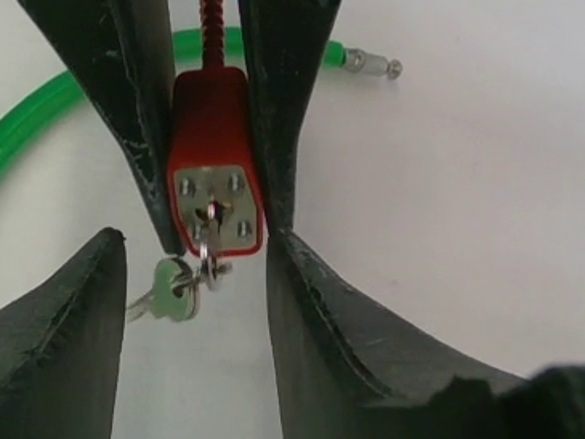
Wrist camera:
Which is closest to the camera between the point at 188,326 and the point at 409,93? point at 188,326
Which is closest to the camera between the point at 520,350 and the point at 221,132? point at 221,132
Which is closest to the camera between the point at 132,72 and the point at 579,361? point at 132,72
Let me know the depth of the point at 332,305. Use centimetres. Just the number. 10.1
Estimate the true distance between the point at 579,361 and the point at 188,326. Use centimetres. Just the number. 19.5
